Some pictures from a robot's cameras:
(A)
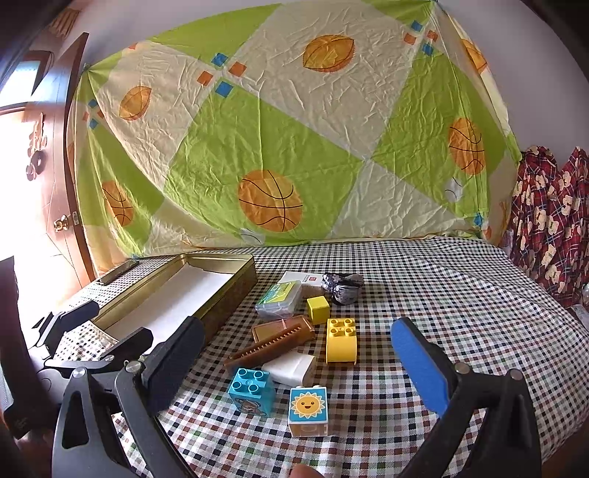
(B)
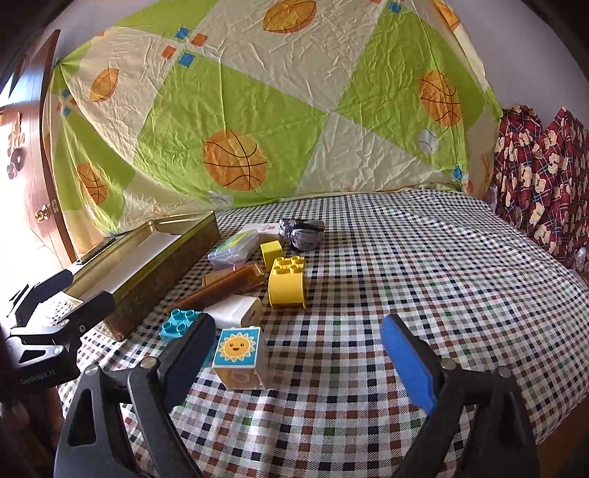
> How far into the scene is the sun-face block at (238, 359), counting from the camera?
Maybe 5.3 in.
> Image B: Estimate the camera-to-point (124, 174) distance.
Around 19.6 in.
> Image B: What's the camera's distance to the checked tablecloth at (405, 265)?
10.2 in.
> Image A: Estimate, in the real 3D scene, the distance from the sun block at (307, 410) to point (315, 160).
Best guess: 19.1 in.
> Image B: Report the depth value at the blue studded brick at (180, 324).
Depth: 6.1 in.
